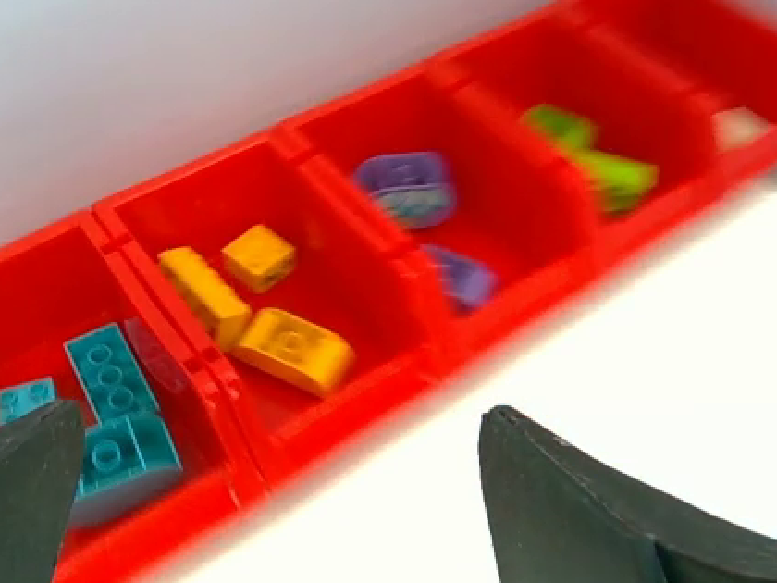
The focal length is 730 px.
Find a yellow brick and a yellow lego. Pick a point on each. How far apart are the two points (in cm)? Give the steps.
Yellow brick: at (261, 256), depth ≈ 44.1 cm
Yellow lego: at (291, 348), depth ≈ 40.8 cm
Offset across the image ≈ 5.9 cm
Depth offset = 44.1 − 40.8 = 3.3 cm
Total distance = √(offset across the image² + depth offset²) = √(5.9² + 3.3²) = 6.8 cm
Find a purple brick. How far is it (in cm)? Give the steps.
Pixel: (409, 186)
Edges: (400, 154), (410, 226)
Apparent size = √((410 − 400)² + (226 − 154)²) = 73 px
Physical size ≈ 4.6 cm
Distance = focal length × physical size ÷ apparent size = 730 × 4.6 ÷ 73 = 46.0 cm
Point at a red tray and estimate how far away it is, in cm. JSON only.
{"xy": [644, 52], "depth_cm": 47.6}
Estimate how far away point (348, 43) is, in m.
0.491
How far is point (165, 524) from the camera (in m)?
0.329
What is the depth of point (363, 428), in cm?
37.4
